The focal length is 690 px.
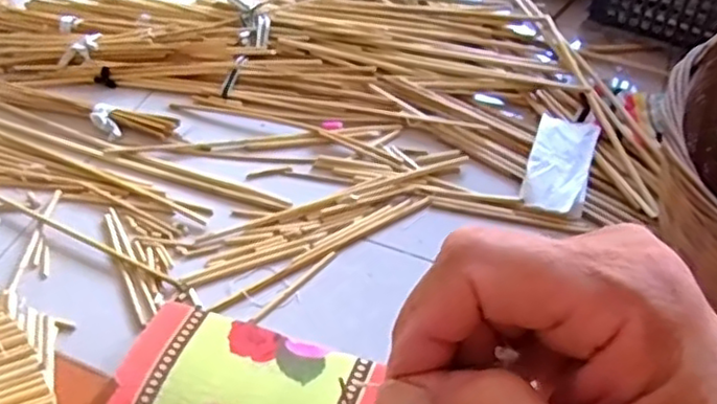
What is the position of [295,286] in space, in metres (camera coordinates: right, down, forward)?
(-0.083, 0.111, 0.917)

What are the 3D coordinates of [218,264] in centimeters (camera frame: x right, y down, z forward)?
(-18.9, 8.4, 94.0)

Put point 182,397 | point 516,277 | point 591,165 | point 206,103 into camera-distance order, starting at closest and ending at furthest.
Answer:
point 516,277 → point 182,397 → point 591,165 → point 206,103

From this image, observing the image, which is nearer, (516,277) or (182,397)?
(516,277)

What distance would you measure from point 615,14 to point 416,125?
0.443 metres

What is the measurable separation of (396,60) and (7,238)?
0.652 meters

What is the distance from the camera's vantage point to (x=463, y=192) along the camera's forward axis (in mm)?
1001

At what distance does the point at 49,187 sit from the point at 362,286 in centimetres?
49.4

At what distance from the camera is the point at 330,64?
1164 mm

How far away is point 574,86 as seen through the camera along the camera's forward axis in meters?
1.116

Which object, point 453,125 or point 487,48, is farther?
point 487,48

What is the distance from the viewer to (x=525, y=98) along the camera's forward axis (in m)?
1.127

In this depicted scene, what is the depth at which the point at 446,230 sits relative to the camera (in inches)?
37.55

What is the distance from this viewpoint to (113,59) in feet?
3.828

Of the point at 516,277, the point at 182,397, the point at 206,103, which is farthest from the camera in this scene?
the point at 206,103

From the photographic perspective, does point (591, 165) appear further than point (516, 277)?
Yes

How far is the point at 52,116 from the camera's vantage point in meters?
1.121

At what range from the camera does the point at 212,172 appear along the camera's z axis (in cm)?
104.8

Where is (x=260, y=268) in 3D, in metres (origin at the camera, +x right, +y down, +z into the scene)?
(-0.132, 0.090, 0.937)

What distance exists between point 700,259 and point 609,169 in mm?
308

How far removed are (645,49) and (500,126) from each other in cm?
36.2

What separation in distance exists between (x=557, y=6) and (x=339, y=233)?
2.163ft

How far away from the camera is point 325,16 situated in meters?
1.199
